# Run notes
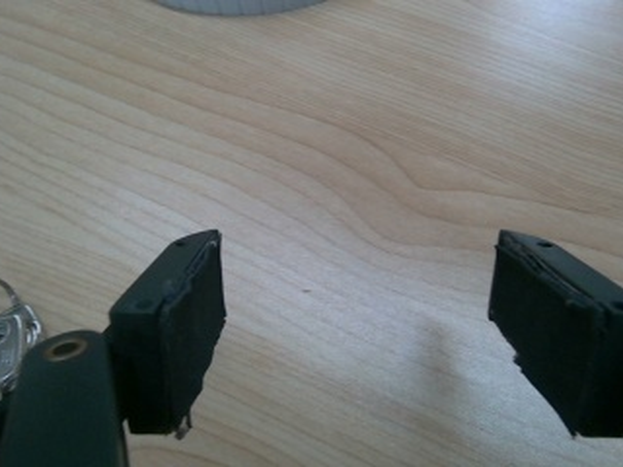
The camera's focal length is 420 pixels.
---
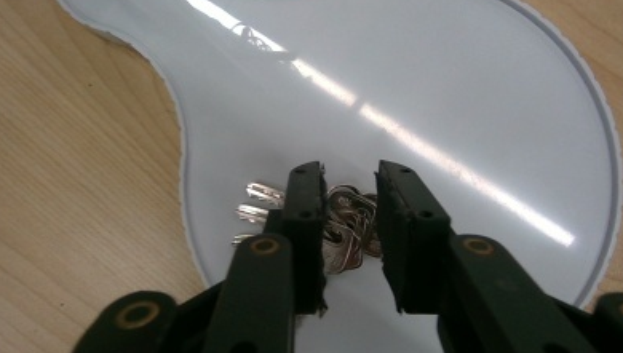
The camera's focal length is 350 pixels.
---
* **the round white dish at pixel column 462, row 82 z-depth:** 13.2 centimeters.
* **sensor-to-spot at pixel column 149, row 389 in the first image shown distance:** 6.9 centimeters.
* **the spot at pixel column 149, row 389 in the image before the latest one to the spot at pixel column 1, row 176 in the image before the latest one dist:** 14.4 centimeters.
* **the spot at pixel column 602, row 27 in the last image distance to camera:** 13.7 centimeters.
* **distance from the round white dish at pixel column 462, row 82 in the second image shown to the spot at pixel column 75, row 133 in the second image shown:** 16.9 centimeters.
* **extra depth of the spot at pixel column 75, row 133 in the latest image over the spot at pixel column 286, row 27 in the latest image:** 2.1 centimeters.
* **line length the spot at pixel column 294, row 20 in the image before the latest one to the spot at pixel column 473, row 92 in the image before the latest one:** 8.9 centimeters.
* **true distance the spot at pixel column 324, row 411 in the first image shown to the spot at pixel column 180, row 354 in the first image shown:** 6.5 centimeters.
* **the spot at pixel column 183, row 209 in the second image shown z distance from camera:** 14.1 centimeters.
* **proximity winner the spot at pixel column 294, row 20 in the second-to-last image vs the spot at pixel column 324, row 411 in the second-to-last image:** The spot at pixel column 324, row 411 in the second-to-last image.
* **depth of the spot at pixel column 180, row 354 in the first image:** 7.3 centimeters.
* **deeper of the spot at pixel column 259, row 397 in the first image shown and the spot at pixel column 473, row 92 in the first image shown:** The spot at pixel column 473, row 92 in the first image shown.
